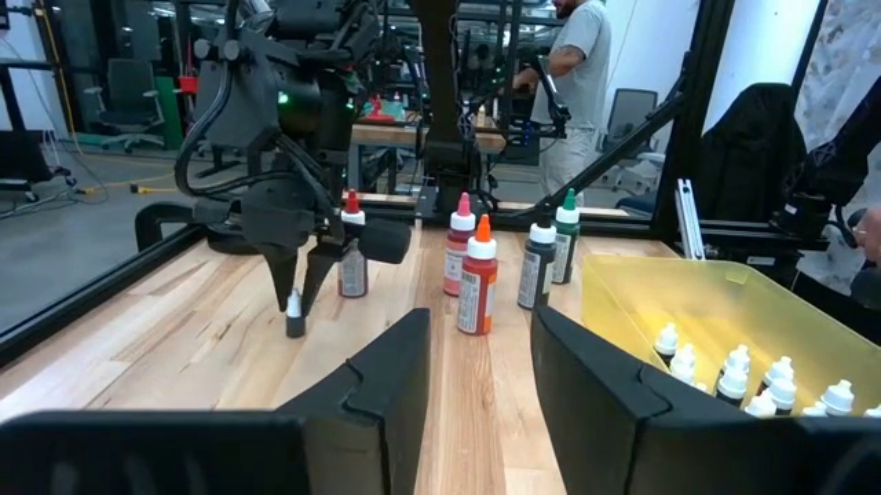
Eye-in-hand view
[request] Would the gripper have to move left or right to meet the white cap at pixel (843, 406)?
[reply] right
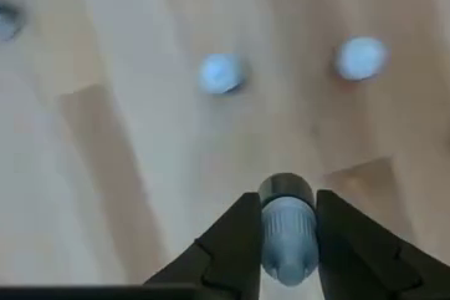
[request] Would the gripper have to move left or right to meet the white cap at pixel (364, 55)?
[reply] right
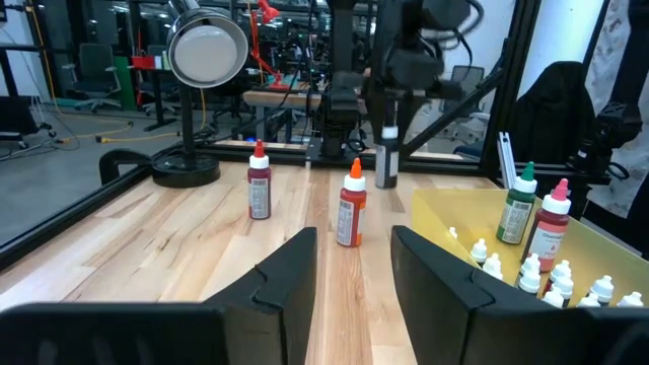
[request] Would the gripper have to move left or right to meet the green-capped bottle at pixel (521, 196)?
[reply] right
